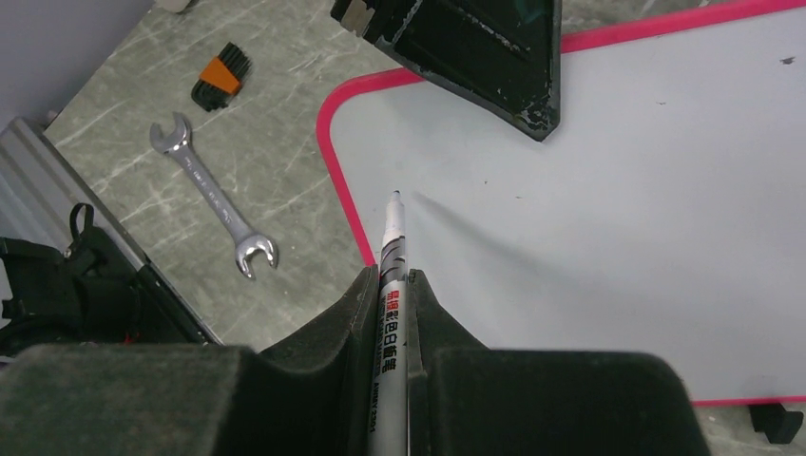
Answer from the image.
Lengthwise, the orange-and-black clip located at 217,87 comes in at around 3.0 inches.
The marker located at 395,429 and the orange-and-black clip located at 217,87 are 18.4 inches apart.
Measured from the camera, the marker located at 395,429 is 3.3 inches away.
